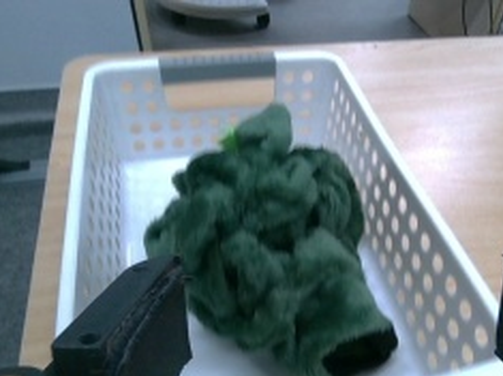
Suppose a robot drags the white perforated basket at (142, 133) a little to the right. Relative to the image, is that toward the centre or away from the centre?
toward the centre
If each half of the frame held a separate inventory, which half's inventory, left or right, would contain the white perforated basket at (142, 133)?
left
